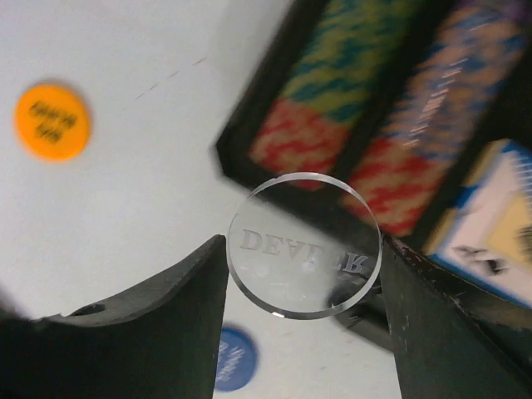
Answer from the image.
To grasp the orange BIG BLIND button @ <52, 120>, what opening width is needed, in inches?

1.9

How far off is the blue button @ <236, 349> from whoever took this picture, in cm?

25.4

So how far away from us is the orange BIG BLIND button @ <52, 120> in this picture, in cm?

23.0

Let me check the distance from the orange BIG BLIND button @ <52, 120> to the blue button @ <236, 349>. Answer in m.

0.197

